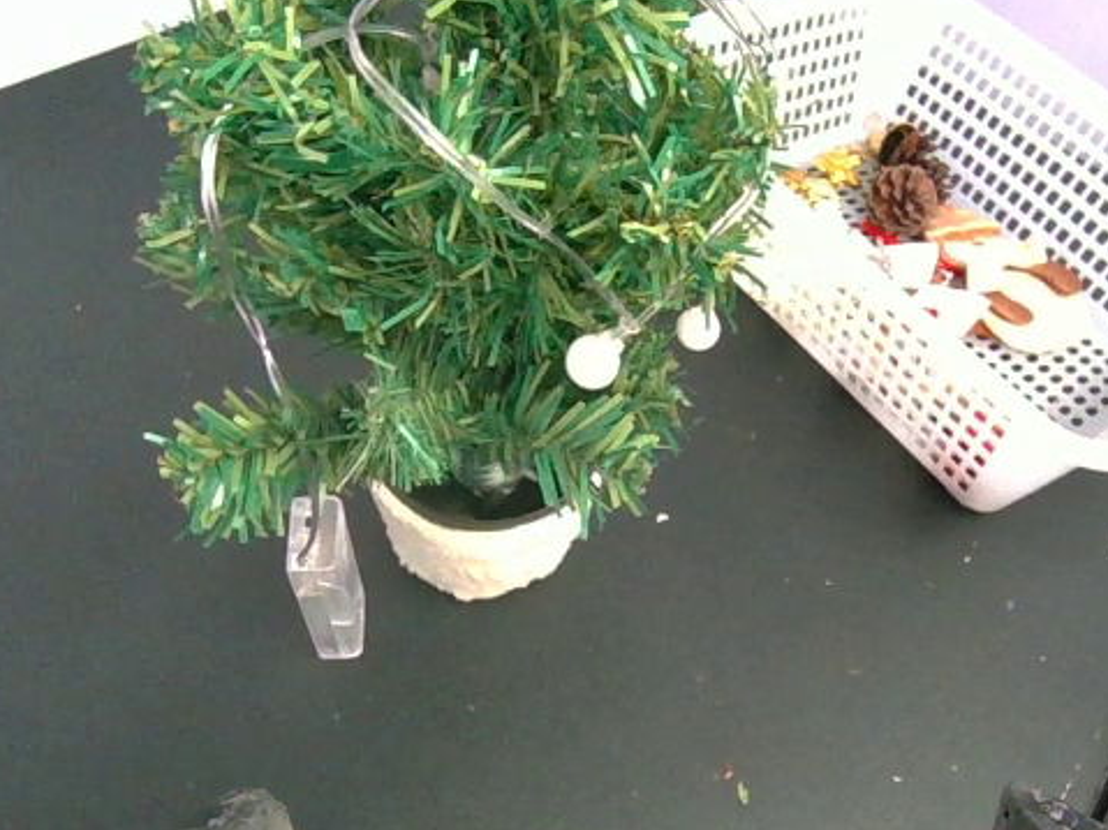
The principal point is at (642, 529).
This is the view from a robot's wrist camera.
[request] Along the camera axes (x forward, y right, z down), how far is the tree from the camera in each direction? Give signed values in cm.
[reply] 21.0, -1.8, -10.5
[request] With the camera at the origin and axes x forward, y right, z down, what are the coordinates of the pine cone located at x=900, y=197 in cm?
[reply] 58.0, 16.7, -21.3
